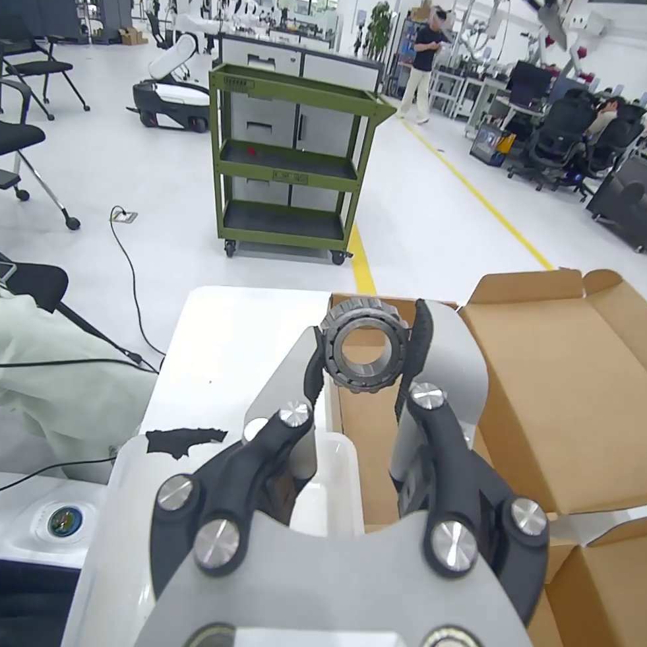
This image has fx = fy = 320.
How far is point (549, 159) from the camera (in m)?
3.224
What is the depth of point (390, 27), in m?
4.579
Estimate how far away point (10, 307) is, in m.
0.465
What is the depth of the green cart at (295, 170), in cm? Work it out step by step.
Actual span ≈ 66.2 cm
Edges: (213, 158), (362, 180)
Span in the image = sqrt((362 - 213)^2 + (180 - 158)^2) = 151 px
Depth = focal length * actual span / span in the image = 320 * 66.2 / 151 = 140.3 cm
